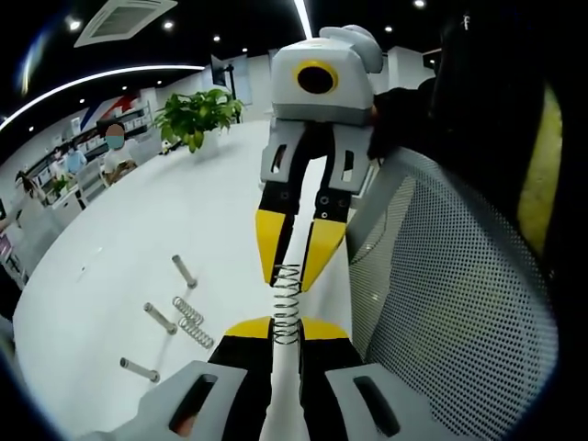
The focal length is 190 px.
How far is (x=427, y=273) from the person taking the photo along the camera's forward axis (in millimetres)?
157

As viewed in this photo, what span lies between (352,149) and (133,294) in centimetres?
35.9

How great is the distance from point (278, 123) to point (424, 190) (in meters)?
0.180

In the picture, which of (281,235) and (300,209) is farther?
(300,209)

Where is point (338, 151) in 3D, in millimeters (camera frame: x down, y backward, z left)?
(-56, -130, -35)

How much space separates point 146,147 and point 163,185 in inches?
35.13

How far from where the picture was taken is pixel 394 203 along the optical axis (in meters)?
0.238

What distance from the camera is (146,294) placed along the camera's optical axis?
232mm

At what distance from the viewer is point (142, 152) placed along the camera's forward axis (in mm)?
1030

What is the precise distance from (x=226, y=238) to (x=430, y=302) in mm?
313

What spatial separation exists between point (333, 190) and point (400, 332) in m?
0.164

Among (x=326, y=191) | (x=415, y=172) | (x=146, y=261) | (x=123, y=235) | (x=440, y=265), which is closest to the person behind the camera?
(x=326, y=191)

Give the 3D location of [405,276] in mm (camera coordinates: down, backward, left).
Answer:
(54, -189, -132)

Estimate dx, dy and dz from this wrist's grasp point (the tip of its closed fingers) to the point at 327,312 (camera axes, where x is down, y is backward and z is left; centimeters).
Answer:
(4.0, -9.5, -4.1)

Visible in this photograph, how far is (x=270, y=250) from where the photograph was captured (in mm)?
122

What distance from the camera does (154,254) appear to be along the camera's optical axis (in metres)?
0.304

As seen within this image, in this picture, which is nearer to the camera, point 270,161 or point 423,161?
point 270,161

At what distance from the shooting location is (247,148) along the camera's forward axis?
2.654 feet

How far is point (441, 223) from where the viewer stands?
0.158 meters

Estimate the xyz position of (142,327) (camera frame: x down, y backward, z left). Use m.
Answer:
(0.138, -0.187, 0.204)

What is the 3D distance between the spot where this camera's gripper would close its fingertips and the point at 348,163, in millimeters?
112

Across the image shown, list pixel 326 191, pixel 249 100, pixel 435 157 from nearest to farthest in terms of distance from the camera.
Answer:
pixel 326 191
pixel 435 157
pixel 249 100

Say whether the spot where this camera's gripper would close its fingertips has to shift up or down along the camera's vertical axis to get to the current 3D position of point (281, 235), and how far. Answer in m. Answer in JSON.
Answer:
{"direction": "up", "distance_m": 0.054}

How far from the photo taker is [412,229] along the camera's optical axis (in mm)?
199

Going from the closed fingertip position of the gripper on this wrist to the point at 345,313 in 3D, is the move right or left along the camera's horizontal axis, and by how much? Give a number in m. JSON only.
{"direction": "right", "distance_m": 0.062}

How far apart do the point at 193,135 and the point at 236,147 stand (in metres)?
0.262

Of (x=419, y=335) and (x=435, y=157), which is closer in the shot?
(x=419, y=335)
